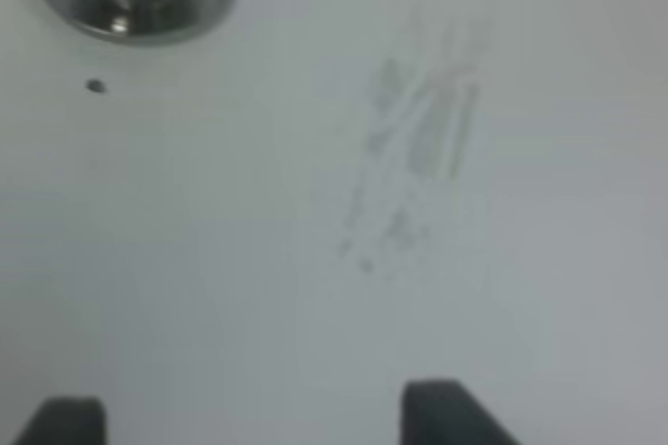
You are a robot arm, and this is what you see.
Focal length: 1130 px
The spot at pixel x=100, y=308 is 0.0 centimetres above the work surface.
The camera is 35.4 centimetres above the work surface.
